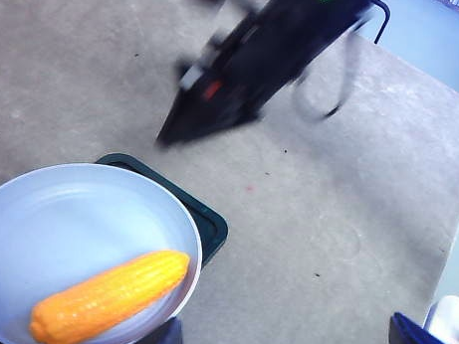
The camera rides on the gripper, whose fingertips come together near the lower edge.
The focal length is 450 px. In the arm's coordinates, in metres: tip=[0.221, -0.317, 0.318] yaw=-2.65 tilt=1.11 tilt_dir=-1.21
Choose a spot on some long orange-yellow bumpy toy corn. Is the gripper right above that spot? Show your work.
Long orange-yellow bumpy toy corn: at (77, 313)
Where the gripper would land: below the image
Gap right in the image: about -0.114 m
Gap up in the image: about 0.129 m
Image right, in the arm's axes = (cos(yaw), sin(yaw)) = (cos(-2.65), sin(-2.65)) = (-0.882, -0.472)
Image up, in the arm's axes = (-sin(yaw), cos(yaw)) = (0.472, -0.882)
Move = gap right * image right + gap up * image up = -0.114 * (-0.882, -0.472) + 0.129 * (0.472, -0.882) = (0.161, -0.060) m
New position = tip + move = (0.221, -0.317) + (0.161, -0.060) = (0.382, -0.377) m
Distance to move = sqrt(0.161^2 + (-0.060)^2) = 0.172 m
Lined up (within 0.02 m)? 0.172 >= 0.02, so no
